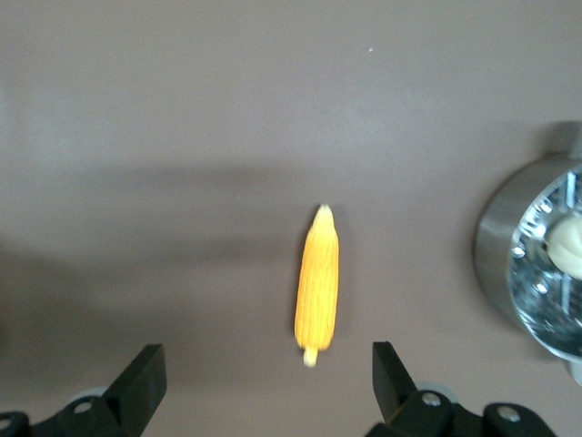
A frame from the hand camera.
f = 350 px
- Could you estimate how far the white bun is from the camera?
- ~411 mm.
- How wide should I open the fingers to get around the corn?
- ~48 mm.
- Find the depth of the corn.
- ~416 mm.
